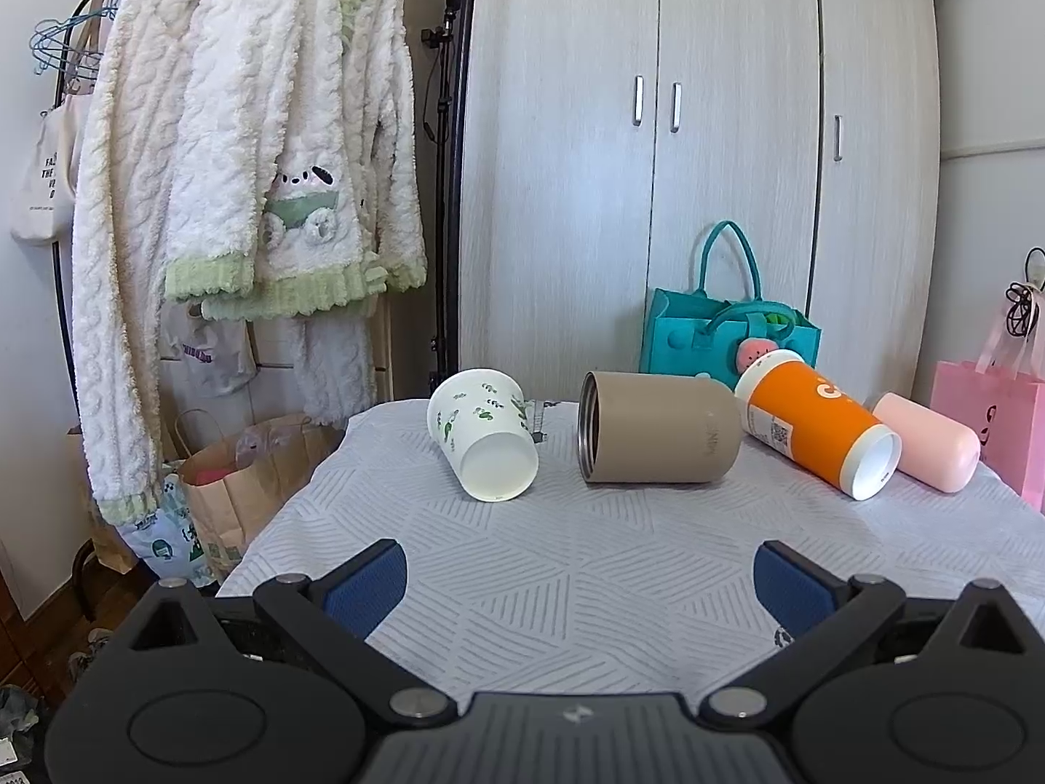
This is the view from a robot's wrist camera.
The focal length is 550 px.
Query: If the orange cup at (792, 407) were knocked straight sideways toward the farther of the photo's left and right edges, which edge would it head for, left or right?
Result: Left.
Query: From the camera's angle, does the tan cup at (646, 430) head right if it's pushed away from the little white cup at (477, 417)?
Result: Yes.
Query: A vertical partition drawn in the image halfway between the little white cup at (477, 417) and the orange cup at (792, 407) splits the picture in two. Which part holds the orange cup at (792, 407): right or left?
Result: Right.
